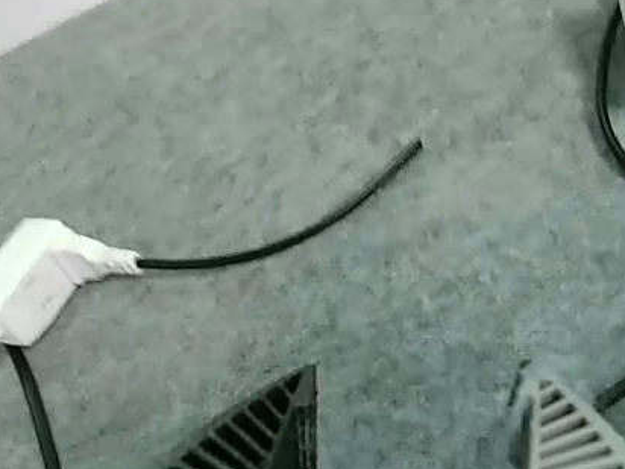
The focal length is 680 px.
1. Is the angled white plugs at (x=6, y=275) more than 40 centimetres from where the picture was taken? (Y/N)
N
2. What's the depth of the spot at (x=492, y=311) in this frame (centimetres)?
21 centimetres
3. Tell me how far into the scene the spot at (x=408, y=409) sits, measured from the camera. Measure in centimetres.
20 centimetres
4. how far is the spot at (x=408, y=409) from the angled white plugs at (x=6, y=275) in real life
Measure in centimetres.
17 centimetres
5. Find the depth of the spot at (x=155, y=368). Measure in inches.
10 inches
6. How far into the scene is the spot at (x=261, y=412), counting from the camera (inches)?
4 inches
